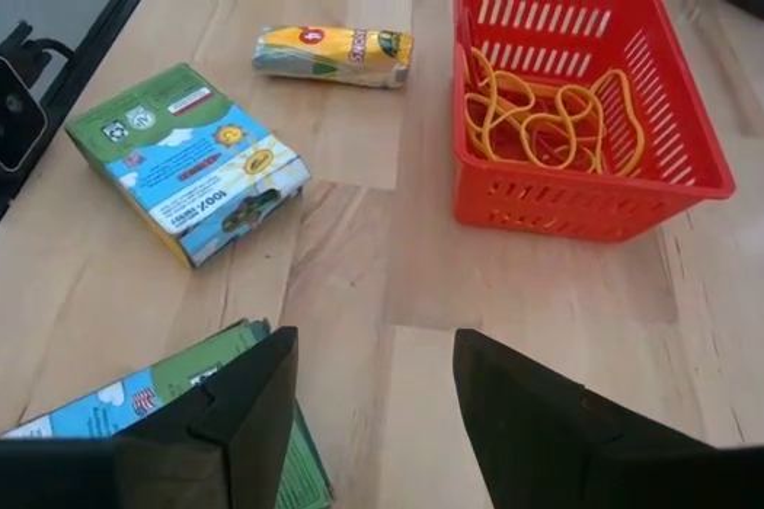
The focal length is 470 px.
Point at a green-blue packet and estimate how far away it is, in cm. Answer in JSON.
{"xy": [105, 412], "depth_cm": 16.4}
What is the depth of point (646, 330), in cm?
21.8
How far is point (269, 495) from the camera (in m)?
0.082
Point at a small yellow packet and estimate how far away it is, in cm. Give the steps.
Position in the image: (333, 53)
Edge pixels: (255, 49), (409, 61)
Size in pixels = √((409 − 255)² + (61 − 49)²) = 154 px
Real size ≈ 9.2 cm
Distance = focal length × real size / size in pixels = 470 × 9.2 / 154 = 28.1 cm
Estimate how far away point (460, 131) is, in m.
0.200
